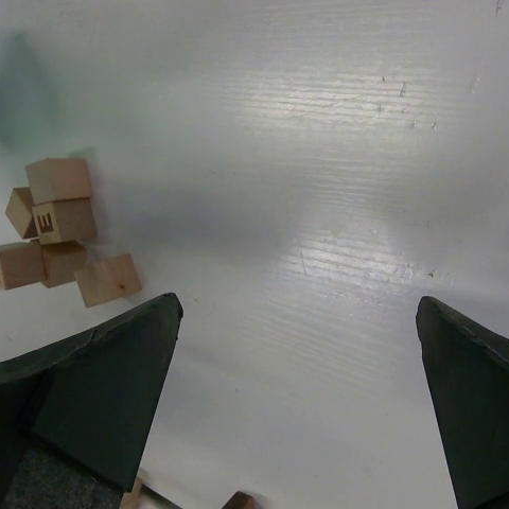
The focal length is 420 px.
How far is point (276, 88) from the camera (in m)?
0.225
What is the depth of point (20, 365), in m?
0.084
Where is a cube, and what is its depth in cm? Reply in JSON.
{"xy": [64, 259], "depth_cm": 32.6}
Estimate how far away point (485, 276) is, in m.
0.192
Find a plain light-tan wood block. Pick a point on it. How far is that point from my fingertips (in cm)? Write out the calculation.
Where the fingertips would meet: pixel (297, 304), depth ~ 14.9 cm
Plain light-tan wood block: pixel (12, 265), depth ~ 30.1 cm
Forward = object depth - fingertip depth = 30.1 - 14.9 = 15.2 cm
Right of the fingertips ~ -21.4 cm
Down from the fingertips ~ -0.9 cm
Distance = sqrt(forward**2 + right**2 + down**2) = sqrt(15.2**2 + (-21.4)**2 + (-0.9)**2) = 26.3 cm
